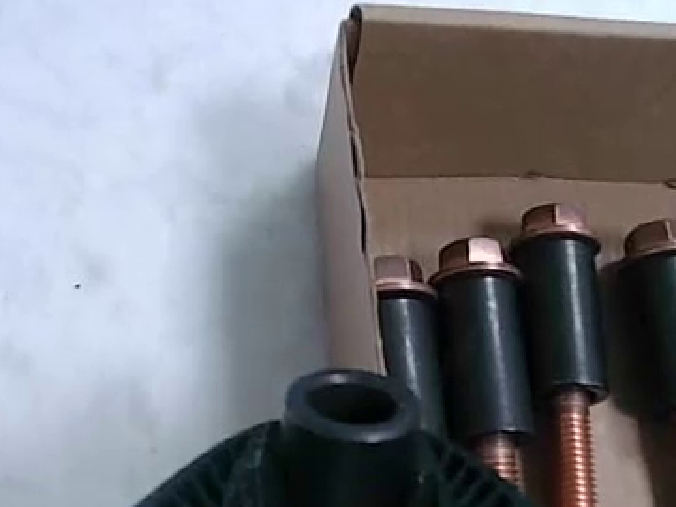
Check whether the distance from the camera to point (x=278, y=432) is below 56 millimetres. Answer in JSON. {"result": false}
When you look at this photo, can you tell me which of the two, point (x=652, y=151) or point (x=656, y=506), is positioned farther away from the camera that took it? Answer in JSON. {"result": "point (x=652, y=151)"}
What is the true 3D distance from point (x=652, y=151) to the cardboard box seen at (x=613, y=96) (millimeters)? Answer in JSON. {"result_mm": 28}
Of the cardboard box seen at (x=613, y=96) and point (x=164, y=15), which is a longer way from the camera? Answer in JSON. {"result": "point (x=164, y=15)"}
